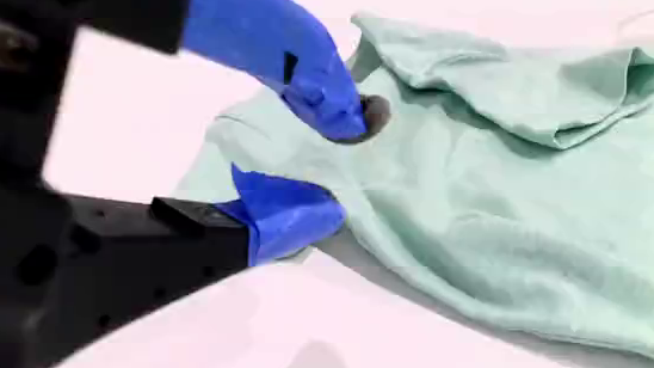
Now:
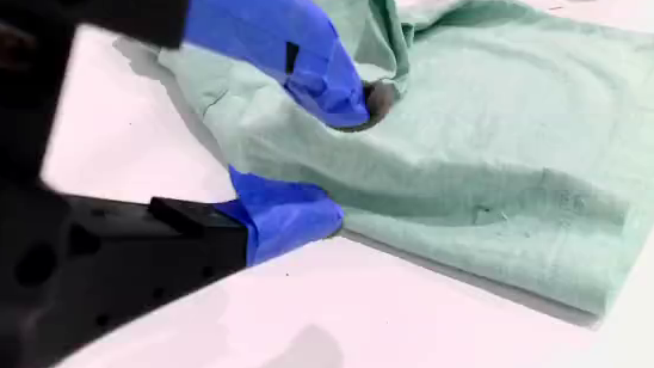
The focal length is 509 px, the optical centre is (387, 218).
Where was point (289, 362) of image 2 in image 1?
out of view
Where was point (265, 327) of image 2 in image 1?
out of view
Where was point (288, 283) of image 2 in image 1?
out of view
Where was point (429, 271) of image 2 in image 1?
out of view
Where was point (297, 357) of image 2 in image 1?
out of view
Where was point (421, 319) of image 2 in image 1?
out of view
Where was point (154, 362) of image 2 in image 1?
out of view
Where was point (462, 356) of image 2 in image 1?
out of view
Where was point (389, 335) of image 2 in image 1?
out of view
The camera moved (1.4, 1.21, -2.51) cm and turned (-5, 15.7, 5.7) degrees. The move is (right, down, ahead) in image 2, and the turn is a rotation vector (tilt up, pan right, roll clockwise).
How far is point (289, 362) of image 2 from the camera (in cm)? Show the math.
Same point in image 1: out of view, so can't triangulate
Depth by eye ≈ 14.6 cm
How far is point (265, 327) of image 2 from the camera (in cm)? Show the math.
Same point in image 1: out of view, so can't triangulate
Depth by eye ≈ 15.6 cm
